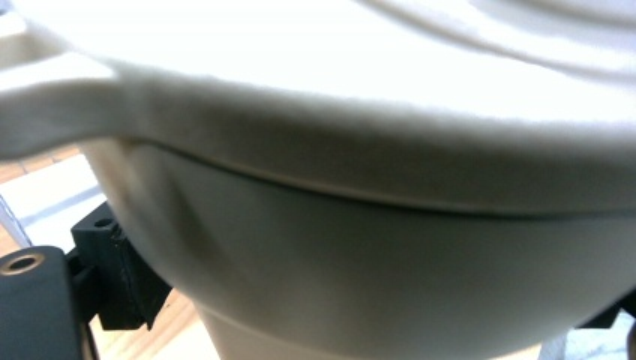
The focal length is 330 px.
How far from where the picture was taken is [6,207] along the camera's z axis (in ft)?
0.944

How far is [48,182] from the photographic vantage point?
0.316 meters

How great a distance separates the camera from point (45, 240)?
0.873ft

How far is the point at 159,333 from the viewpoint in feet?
0.764

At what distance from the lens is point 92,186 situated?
0.317 meters

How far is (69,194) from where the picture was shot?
30.7 centimetres

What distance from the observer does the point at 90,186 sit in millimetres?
317
